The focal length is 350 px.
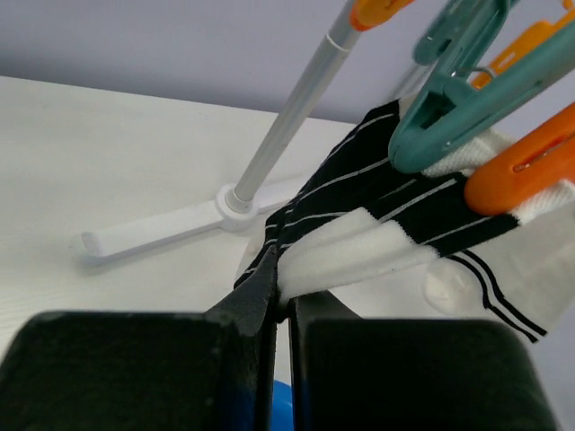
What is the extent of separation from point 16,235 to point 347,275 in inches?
14.02

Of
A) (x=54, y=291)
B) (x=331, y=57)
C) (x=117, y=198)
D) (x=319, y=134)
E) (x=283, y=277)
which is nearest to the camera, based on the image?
(x=283, y=277)

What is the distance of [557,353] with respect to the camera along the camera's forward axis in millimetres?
520

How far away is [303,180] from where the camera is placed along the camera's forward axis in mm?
548

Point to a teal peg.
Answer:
(458, 108)

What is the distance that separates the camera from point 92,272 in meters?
0.338

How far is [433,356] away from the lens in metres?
0.031

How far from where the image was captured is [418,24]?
1.973 feet

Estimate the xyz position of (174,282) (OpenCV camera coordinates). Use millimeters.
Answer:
(-120, 71, 369)

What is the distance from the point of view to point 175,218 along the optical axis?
38.6 centimetres

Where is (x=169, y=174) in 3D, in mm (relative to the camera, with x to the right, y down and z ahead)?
(-152, -51, 447)

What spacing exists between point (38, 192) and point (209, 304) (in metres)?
0.211

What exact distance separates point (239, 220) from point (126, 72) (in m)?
0.281

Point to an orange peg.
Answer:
(530, 162)

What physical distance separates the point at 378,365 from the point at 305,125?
0.647m

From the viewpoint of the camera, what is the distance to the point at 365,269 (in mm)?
94

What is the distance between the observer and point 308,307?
85 millimetres

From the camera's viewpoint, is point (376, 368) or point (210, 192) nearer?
point (376, 368)

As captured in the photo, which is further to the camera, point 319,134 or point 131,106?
point 319,134
